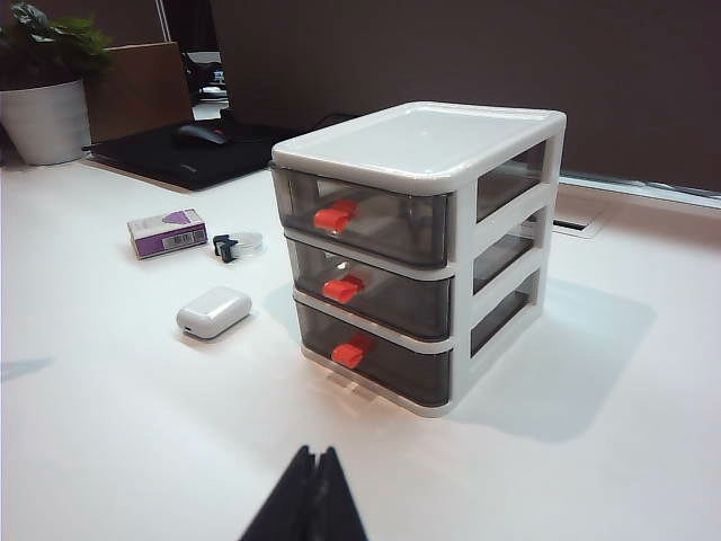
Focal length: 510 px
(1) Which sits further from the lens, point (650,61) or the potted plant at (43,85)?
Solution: The potted plant at (43,85)
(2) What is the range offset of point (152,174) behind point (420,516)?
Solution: 55.4 cm
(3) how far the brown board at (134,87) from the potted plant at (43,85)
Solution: 16.5 cm
